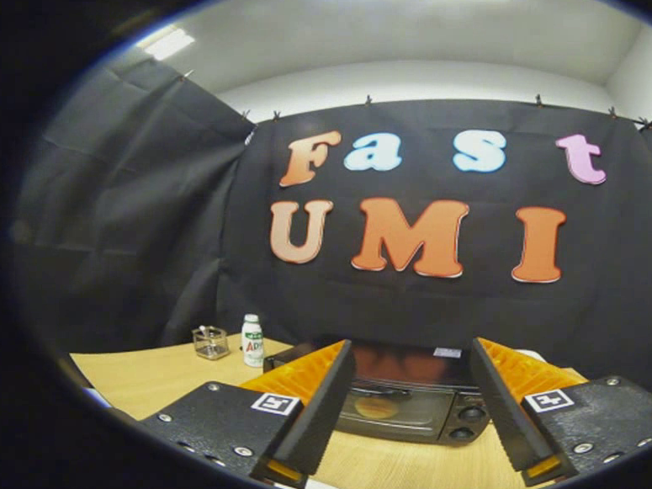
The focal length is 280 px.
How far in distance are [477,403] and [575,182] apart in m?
0.871

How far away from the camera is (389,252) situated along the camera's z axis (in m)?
0.906

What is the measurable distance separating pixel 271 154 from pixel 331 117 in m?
0.345

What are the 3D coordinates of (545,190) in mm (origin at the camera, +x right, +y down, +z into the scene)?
(697, -215, 672)

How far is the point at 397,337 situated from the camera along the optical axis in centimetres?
85.8

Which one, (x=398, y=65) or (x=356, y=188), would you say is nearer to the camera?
(x=356, y=188)

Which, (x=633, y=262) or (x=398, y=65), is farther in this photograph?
(x=398, y=65)

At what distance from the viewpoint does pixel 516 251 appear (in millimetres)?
700

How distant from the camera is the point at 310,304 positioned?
104.2 centimetres

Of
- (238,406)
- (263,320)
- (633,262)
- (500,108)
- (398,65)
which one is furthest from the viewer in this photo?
(398,65)

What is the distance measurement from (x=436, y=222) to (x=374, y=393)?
664 mm

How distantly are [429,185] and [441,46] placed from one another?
1.483 metres

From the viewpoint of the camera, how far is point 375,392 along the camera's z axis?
0.357 metres

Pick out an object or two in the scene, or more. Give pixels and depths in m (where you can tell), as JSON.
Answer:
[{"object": "white bottle", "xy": [253, 342], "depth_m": 0.727}, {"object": "wooden table", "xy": [153, 375]}, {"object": "small clear glass box", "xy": [209, 342]}, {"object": "black toaster oven", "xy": [415, 406], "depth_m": 0.330}]

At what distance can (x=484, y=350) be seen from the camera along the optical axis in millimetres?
111

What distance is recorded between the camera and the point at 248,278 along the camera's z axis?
3.980ft

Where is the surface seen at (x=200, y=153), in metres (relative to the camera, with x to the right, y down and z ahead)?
(-0.628, -0.470, 1.147)

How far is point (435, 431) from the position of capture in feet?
1.021
